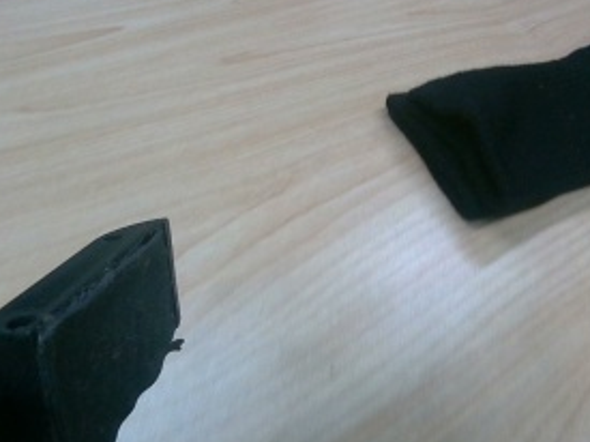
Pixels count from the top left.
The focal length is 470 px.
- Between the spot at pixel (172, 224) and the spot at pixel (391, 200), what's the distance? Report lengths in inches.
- 3.2 in
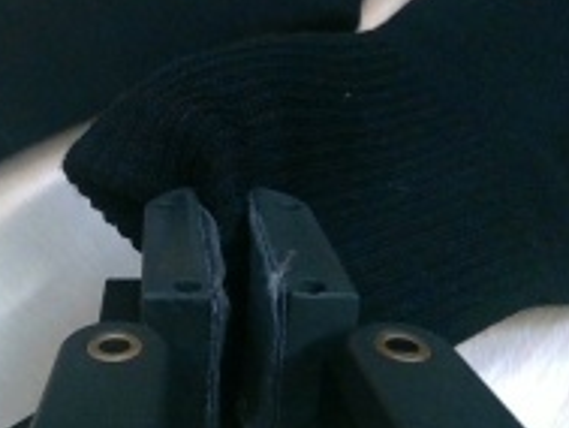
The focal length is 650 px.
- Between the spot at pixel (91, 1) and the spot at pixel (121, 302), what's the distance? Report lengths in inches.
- 4.7 in
